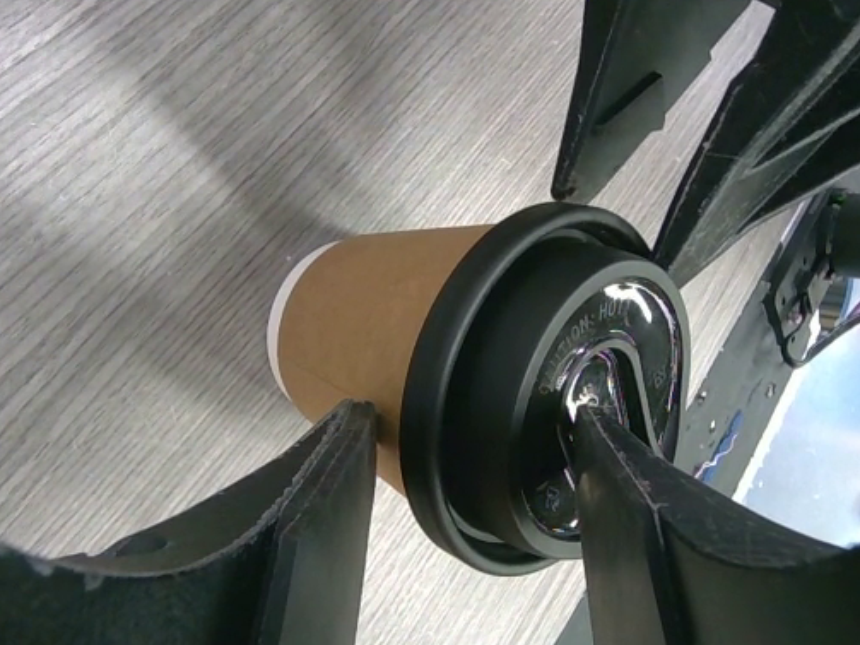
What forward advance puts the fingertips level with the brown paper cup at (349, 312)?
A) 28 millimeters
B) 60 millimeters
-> A
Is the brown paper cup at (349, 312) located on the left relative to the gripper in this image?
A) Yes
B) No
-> A
